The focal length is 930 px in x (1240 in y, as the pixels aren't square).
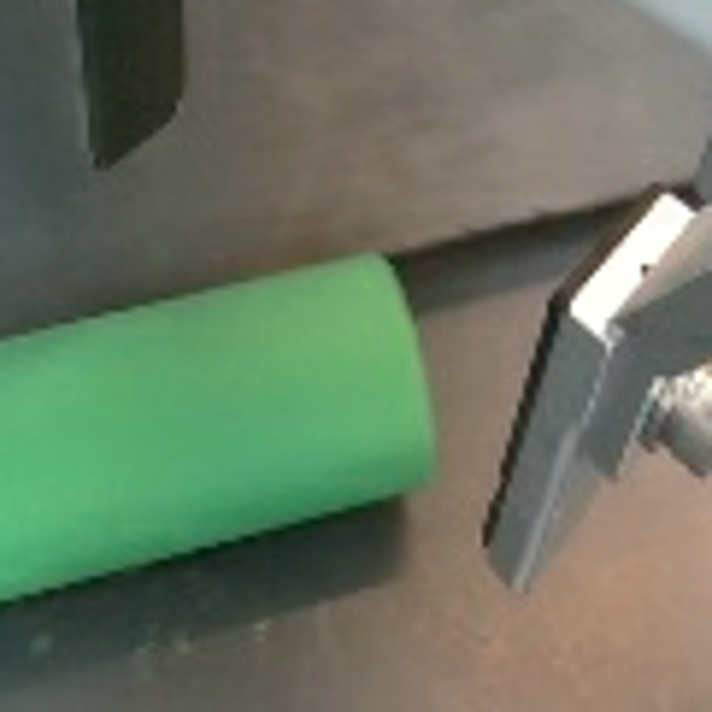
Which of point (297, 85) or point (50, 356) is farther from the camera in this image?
point (297, 85)

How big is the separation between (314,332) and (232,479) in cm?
2.7

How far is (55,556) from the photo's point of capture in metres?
0.16

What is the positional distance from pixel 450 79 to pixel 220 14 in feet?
0.18

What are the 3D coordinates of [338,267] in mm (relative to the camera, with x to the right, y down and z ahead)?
(-4, -13, 194)

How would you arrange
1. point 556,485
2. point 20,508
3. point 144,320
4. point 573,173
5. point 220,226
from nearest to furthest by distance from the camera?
point 556,485
point 20,508
point 144,320
point 220,226
point 573,173

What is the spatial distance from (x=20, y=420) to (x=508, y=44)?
0.13 metres

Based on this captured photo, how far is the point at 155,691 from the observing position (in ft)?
0.55

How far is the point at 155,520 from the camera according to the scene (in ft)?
0.55

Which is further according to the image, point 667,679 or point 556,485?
point 667,679

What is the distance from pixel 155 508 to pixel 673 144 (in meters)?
0.15

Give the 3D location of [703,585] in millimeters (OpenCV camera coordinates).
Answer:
(70, 35, 192)

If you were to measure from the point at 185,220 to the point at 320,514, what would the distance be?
0.06 meters

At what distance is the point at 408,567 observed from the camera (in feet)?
0.62

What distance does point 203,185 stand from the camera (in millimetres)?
208

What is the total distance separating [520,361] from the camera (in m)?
0.22

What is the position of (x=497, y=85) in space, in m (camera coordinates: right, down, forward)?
(0.032, -0.047, 0.229)

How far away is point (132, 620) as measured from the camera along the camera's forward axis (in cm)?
17.6

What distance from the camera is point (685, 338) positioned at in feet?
0.36

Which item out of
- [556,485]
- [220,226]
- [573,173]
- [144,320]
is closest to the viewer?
[556,485]

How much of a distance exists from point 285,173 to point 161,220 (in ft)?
0.10

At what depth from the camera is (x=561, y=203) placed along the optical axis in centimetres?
23.3

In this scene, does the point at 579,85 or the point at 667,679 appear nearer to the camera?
the point at 667,679
